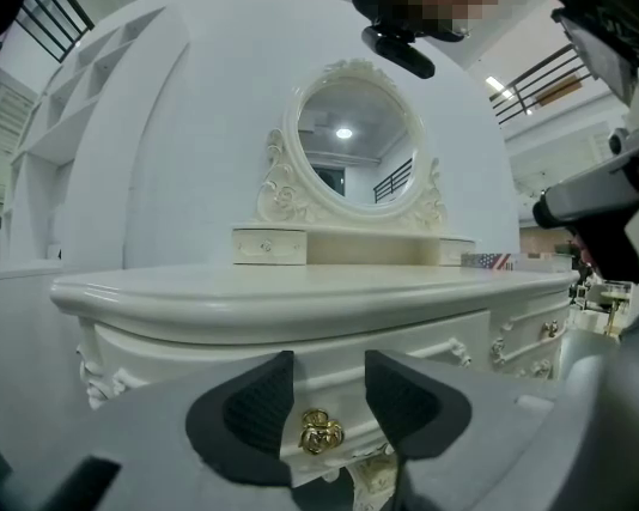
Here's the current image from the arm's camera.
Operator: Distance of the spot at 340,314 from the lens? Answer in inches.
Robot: 4.2 inches.
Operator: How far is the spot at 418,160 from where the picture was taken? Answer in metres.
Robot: 0.596 metres.
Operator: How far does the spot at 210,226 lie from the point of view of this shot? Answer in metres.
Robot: 0.505 metres.
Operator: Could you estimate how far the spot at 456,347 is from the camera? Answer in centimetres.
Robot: 11.9 centimetres.
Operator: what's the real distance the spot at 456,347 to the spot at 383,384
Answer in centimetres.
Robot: 10.0 centimetres.
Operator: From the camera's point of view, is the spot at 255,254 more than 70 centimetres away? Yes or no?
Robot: No.
